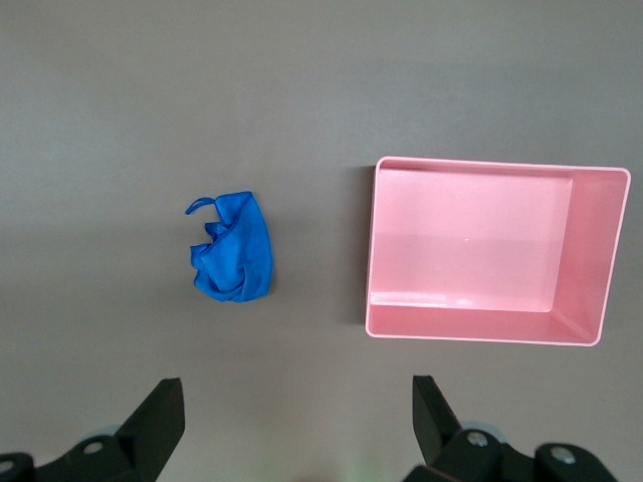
<question>How far away along the pointing direction is the cloth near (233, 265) from the gripper fingertips?</question>
<answer>approximately 41.3 cm</answer>
<question>Is the target, the cloth, left or right of where the fingers are?</question>
<answer>left</answer>
